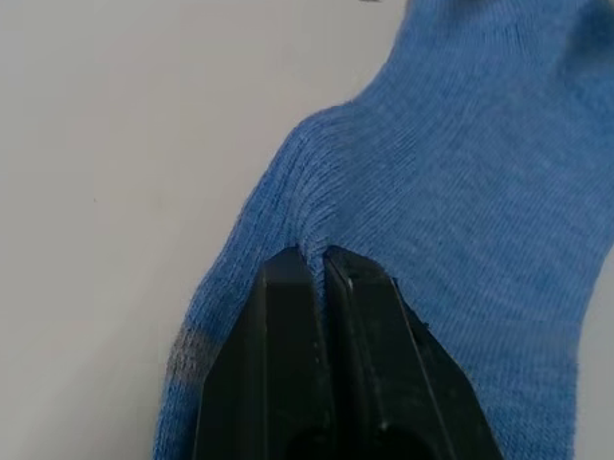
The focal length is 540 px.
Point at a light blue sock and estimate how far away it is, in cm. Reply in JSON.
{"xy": [516, 125], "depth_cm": 13.6}
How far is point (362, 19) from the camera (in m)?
0.182
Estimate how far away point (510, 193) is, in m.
0.122
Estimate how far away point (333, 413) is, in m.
0.058
